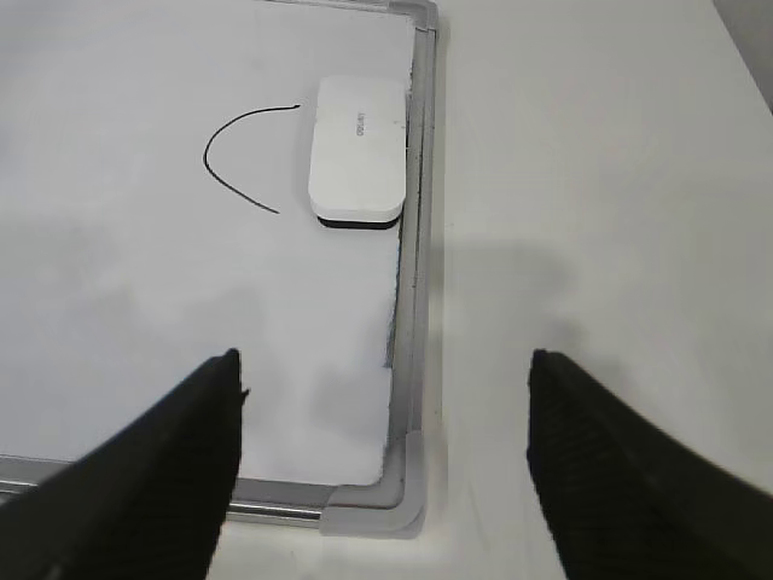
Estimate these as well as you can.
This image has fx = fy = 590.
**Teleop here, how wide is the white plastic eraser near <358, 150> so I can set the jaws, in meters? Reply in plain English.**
About 0.062 metres across.

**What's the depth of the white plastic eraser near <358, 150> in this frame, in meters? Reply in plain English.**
0.393 metres or so.

